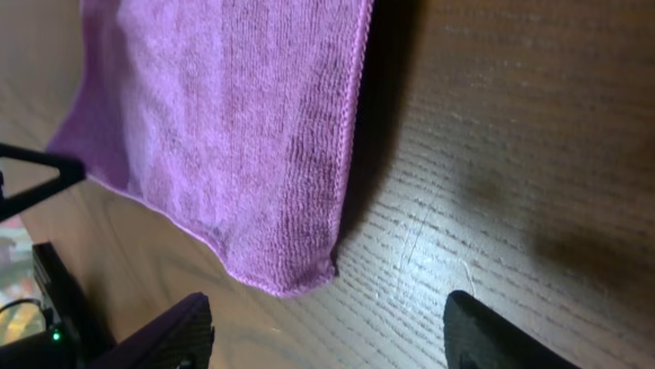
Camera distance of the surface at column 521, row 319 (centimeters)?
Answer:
11.2 cm.
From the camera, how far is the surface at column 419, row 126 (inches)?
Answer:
About 5.0 in.
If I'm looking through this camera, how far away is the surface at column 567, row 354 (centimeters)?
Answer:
About 10.5 cm.
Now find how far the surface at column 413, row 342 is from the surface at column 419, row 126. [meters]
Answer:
About 0.081 m.
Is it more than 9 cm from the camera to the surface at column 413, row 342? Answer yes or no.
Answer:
yes
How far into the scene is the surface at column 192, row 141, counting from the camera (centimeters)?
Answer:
Its depth is about 22.0 cm.
